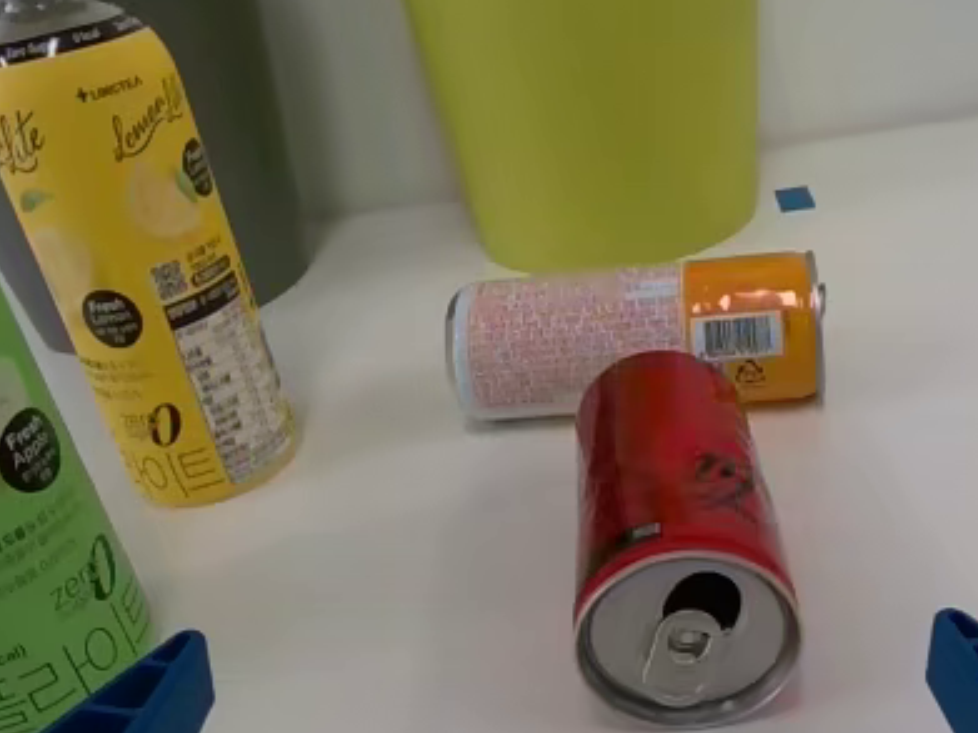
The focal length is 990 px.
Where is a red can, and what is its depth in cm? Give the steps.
Pixel: (686, 581)
Endpoints: (581, 537), (779, 537)
Size in the image = 779 − 581 = 198 px
Actual size ≈ 4.7 cm
Distance from the camera = focal length × actual size / size in the image = 990 × 4.7 / 198 = 23.5 cm
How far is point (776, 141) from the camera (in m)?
0.644
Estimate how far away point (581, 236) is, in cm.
49.5
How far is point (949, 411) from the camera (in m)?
0.336
